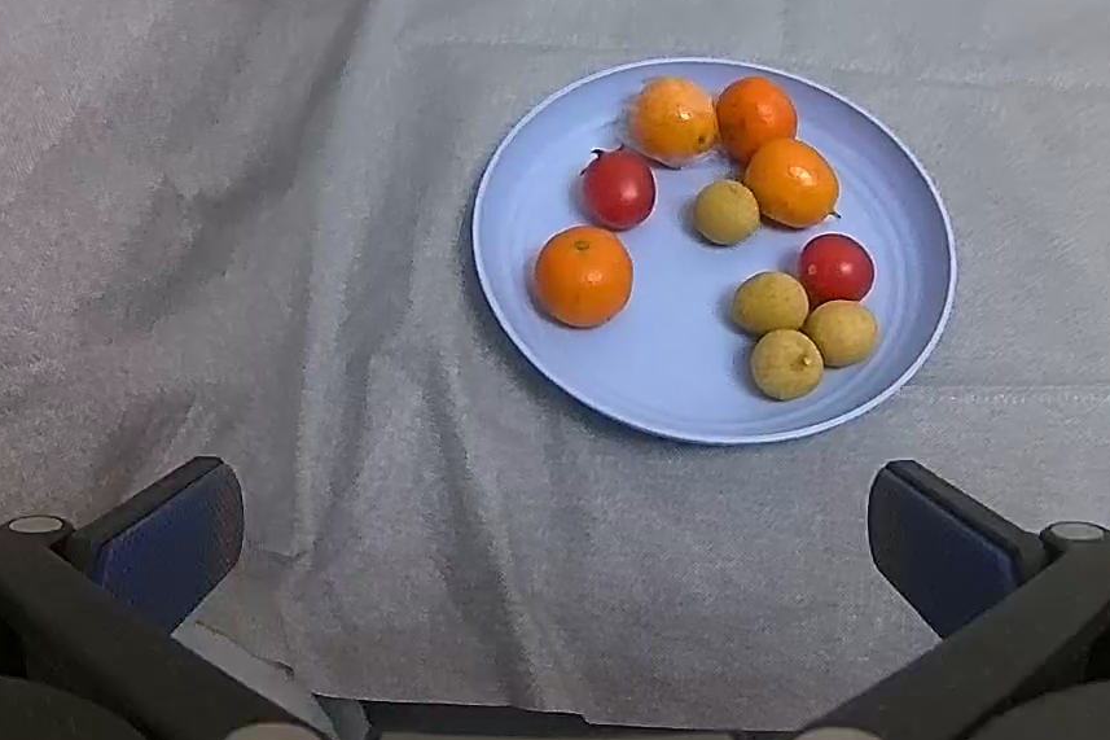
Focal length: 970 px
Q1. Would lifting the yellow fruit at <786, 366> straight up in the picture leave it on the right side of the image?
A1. yes

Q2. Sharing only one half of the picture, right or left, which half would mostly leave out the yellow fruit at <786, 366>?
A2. left

